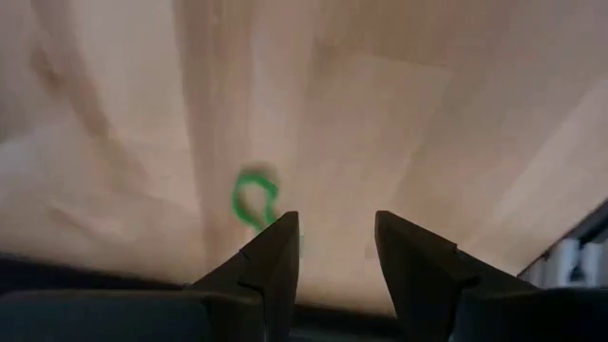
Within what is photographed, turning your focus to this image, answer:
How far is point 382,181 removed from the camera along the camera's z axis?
0.148m

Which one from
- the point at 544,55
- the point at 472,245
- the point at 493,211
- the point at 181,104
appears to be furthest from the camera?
the point at 472,245

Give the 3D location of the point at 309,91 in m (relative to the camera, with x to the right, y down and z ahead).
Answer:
(0.001, -0.032, 0.119)

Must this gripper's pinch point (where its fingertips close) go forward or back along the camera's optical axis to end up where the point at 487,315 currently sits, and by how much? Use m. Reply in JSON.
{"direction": "back", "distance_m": 0.060}

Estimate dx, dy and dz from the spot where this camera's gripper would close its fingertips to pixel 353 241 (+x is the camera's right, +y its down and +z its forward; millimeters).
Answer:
(18, 21, 73)

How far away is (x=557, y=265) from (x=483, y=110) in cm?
11.2

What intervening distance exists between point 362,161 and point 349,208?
0.033m

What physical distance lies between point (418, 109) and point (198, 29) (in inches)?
3.39

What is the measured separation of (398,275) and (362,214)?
8.1 cm

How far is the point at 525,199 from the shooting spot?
147mm

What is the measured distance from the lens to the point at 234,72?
0.116 metres

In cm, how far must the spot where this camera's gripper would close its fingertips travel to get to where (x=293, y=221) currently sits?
2.2

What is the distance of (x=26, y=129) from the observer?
0.474 ft

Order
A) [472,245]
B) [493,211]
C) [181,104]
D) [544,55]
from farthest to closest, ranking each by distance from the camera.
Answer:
[472,245] → [493,211] → [181,104] → [544,55]

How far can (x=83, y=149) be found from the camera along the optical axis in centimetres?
15.0

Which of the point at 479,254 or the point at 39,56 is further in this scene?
the point at 479,254

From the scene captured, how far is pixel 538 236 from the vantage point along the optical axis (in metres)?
0.165

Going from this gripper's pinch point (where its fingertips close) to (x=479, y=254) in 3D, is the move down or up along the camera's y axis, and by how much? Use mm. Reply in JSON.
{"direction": "down", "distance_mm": 28}

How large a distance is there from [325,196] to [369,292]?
106mm

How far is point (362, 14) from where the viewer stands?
0.099 m

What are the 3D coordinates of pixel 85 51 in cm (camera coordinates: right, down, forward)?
(-8.4, -4.6, 11.5)

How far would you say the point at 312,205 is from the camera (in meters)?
0.163

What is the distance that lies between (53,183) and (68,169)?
0.79 inches

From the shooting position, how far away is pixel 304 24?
0.102 meters

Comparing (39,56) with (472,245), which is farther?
(472,245)

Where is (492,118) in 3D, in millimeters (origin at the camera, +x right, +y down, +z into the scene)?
(73, -22, 120)

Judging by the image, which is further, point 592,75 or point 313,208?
point 313,208
